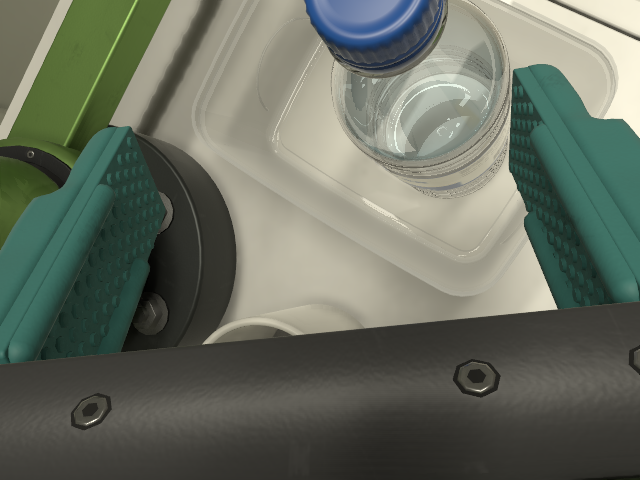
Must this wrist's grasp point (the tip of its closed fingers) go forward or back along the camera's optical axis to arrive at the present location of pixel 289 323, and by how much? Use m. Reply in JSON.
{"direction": "forward", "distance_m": 0.117}

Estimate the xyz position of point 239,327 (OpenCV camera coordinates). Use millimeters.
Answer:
(-38, 41, 275)

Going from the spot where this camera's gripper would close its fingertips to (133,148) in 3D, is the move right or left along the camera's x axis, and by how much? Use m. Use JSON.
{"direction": "left", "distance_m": 0.049}

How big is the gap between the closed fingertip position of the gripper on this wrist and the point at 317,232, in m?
0.212

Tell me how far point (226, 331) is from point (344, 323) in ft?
0.247

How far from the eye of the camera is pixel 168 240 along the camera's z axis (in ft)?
1.124

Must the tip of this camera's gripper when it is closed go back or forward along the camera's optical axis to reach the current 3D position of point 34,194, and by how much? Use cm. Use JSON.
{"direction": "forward", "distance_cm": 11.8}

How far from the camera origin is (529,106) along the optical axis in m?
0.124

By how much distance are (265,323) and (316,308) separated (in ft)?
0.216

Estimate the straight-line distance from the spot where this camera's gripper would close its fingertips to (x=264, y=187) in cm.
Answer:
22.6

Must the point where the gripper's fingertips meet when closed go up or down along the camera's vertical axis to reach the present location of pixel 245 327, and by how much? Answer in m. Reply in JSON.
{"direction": "down", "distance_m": 0.069}

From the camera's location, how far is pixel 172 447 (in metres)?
0.061

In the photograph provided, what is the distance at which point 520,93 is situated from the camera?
13.0cm

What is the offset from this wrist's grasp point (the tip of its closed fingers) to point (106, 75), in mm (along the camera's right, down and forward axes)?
(-115, -63, 159)

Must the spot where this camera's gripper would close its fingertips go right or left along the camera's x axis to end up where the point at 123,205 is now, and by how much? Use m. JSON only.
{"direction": "left", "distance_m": 0.048}

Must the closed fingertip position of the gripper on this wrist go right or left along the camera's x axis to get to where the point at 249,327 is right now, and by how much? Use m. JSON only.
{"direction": "left", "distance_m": 0.037}

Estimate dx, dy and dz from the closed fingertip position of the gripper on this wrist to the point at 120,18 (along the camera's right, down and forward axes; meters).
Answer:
(-0.106, -0.092, 0.153)

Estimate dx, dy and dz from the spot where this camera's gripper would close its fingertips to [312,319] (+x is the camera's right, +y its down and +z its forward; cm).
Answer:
(-0.5, 6.5, 14.4)

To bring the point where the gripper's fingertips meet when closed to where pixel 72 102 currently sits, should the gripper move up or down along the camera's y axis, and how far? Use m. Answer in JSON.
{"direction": "up", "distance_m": 0.050}

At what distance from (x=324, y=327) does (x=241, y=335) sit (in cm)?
4.7
